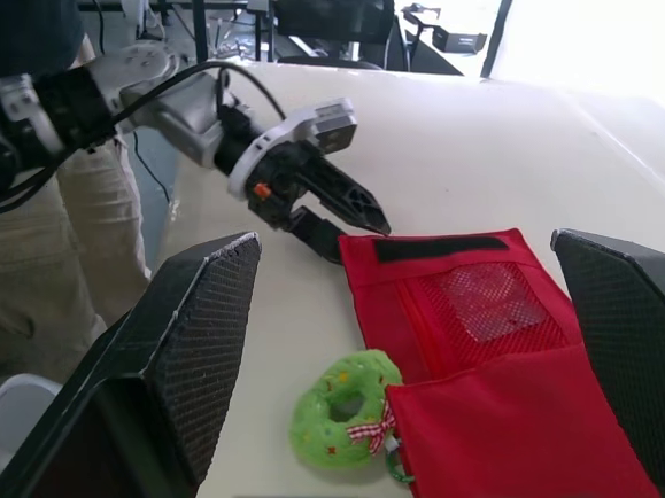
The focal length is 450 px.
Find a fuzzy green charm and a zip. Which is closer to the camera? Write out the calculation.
Fuzzy green charm: at (347, 399), depth ≈ 27.9 cm
Zip: at (423, 332), depth ≈ 32.9 cm
Compare the depths: 27.9 < 32.9
Answer: fuzzy green charm
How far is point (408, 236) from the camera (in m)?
0.41
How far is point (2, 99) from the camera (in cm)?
29.4
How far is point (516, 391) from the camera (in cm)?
25.4
